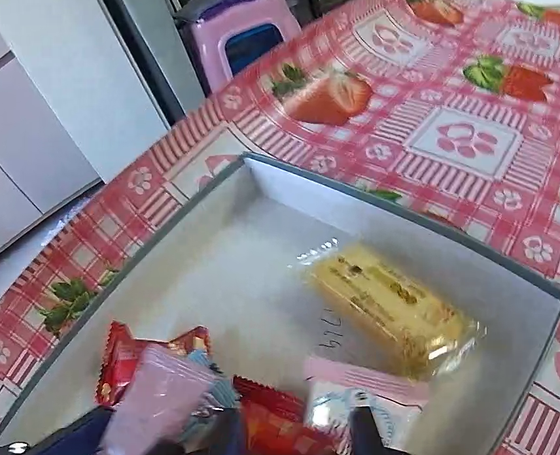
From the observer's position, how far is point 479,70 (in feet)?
1.11

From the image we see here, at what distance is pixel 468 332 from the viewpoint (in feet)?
0.54

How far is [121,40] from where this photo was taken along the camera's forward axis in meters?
0.96

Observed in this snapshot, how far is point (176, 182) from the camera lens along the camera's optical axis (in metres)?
0.28

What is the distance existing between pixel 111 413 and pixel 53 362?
0.08 m

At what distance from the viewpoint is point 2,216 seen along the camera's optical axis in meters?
1.22

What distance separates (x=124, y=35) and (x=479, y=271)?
3.596ft

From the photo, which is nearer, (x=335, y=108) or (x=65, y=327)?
(x=65, y=327)

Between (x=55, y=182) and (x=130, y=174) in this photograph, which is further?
(x=55, y=182)

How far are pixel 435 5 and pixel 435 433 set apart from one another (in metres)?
0.49

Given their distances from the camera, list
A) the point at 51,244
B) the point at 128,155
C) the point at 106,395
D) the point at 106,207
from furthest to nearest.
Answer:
1. the point at 128,155
2. the point at 106,207
3. the point at 51,244
4. the point at 106,395

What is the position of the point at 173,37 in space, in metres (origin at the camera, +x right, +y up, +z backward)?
(-0.288, 0.532, -0.996)

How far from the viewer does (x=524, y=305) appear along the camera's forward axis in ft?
0.52

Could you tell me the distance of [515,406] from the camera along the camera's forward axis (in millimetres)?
136

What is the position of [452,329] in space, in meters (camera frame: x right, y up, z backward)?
(0.078, -0.044, -0.165)

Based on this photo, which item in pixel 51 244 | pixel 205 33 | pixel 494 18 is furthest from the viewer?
pixel 205 33

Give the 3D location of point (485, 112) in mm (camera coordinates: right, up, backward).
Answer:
(163, 101, -291)

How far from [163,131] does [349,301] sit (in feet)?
3.69

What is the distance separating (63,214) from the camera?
133.8 centimetres

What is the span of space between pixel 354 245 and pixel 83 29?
1036mm

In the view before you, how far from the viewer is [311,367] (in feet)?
0.55

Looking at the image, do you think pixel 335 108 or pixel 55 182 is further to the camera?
pixel 55 182

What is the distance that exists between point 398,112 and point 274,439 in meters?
0.27
